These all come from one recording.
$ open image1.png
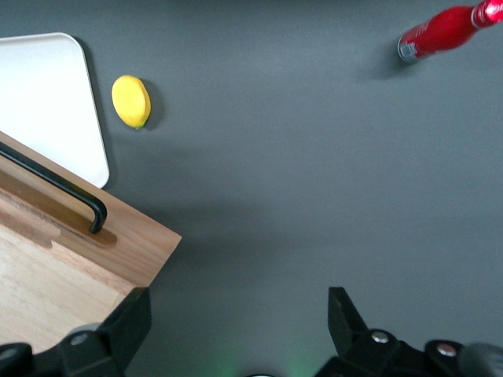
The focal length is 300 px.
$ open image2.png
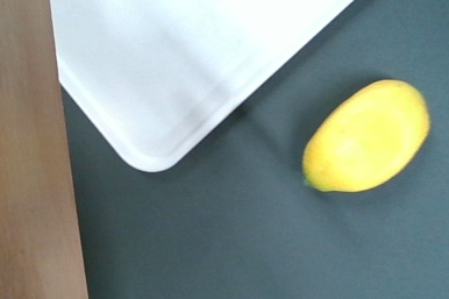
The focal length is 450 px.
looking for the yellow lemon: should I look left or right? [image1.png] Left
